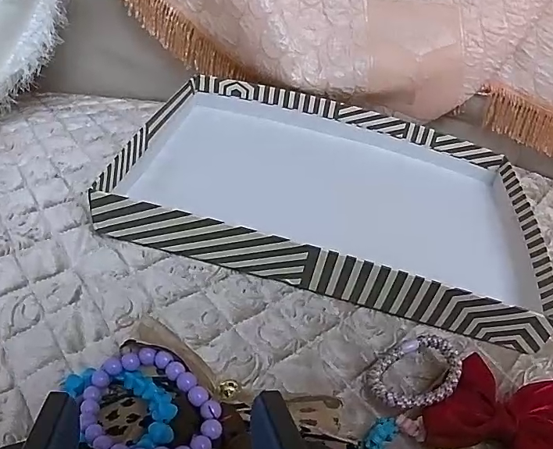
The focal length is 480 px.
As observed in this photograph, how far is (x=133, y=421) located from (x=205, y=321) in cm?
8.3

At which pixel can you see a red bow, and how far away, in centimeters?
[510,421], 22.8 centimeters

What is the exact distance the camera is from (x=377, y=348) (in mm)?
286

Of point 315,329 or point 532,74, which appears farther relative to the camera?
point 532,74

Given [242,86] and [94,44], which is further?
[94,44]

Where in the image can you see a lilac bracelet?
[412,382]

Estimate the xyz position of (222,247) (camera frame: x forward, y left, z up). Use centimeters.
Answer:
(30.0, 3.3, -1.5)

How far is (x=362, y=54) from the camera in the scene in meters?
0.451

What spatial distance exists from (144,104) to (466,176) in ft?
1.201

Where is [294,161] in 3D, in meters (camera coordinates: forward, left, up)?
(0.430, -0.017, 0.057)

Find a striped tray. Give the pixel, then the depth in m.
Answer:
[213, 233], 0.295 m

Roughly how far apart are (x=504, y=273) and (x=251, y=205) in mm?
215

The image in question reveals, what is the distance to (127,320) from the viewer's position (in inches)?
10.50

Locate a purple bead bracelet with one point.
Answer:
(151, 421)

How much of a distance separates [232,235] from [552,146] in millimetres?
423

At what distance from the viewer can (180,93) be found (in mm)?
434

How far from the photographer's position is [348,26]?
458 millimetres

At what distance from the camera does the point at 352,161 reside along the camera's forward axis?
0.446m

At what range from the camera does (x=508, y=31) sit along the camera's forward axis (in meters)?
0.429

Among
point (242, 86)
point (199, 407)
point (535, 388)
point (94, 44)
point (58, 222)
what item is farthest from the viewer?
point (94, 44)

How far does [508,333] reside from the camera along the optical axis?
29.4 cm
